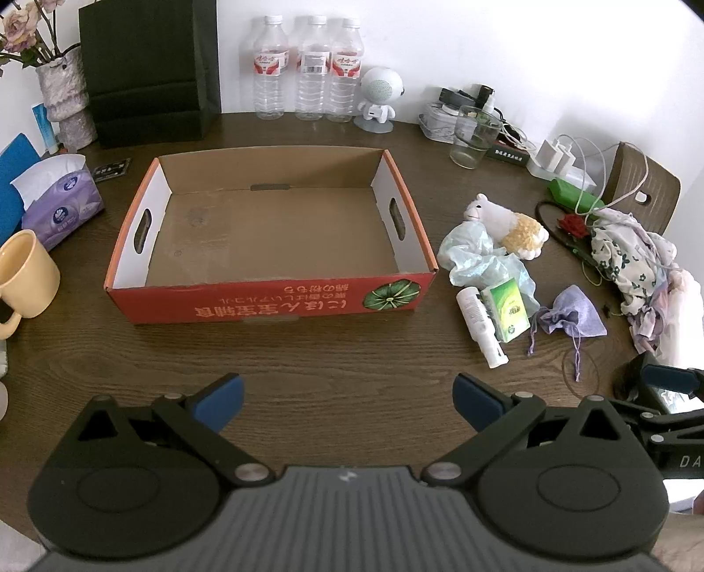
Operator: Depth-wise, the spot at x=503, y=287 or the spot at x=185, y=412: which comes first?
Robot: The spot at x=185, y=412.
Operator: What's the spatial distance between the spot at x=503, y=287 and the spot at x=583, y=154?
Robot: 67.9 centimetres.
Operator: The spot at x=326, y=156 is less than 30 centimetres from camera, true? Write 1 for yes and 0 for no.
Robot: 0
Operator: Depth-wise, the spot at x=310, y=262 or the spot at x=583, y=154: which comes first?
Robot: The spot at x=310, y=262.
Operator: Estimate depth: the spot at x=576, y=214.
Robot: 53.7 centimetres.
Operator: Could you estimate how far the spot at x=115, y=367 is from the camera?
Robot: 28.0 centimetres.
